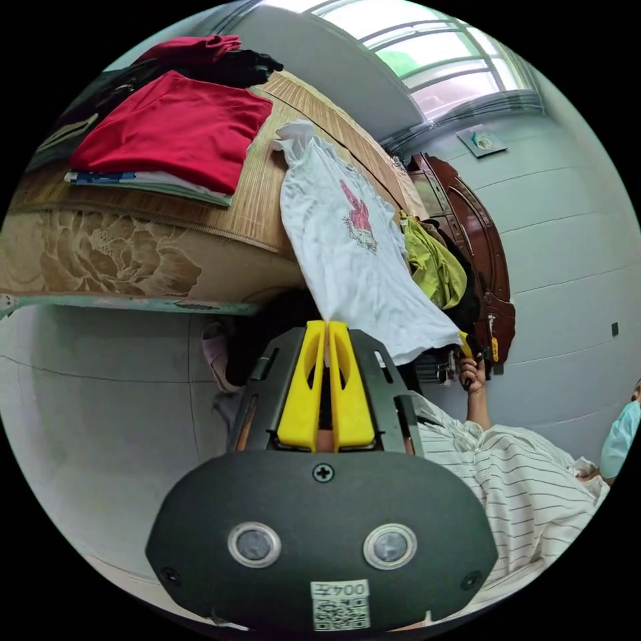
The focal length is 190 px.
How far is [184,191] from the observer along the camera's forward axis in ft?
0.716

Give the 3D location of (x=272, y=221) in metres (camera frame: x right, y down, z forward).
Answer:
(-0.106, -0.224, 0.357)

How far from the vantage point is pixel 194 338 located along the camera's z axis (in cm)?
77.1

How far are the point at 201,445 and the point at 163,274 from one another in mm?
829

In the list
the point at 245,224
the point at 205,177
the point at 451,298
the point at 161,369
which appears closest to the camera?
the point at 205,177

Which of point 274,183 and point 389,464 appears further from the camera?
point 274,183

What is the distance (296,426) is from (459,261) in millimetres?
1501

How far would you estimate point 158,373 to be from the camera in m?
0.627

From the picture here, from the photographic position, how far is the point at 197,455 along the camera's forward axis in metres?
0.654

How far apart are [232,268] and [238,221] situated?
3.67 inches

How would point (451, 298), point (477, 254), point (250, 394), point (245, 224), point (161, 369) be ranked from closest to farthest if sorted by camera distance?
point (250, 394) → point (245, 224) → point (161, 369) → point (451, 298) → point (477, 254)

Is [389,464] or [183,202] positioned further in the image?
[183,202]

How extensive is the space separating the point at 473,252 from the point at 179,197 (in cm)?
212.4

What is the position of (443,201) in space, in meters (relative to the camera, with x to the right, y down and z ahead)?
(1.269, -1.318, 1.482)

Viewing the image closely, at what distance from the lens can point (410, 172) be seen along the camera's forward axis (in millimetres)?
1709

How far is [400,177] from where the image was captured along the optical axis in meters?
1.491

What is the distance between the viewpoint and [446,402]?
5.615 ft

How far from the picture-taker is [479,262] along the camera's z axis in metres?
1.354

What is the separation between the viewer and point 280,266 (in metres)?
0.383

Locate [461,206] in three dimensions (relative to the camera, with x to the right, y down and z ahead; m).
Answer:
(1.484, -1.277, 1.433)

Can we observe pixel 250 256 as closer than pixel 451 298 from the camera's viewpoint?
Yes

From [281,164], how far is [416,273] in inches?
33.08

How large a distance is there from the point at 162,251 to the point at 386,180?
1.471 metres
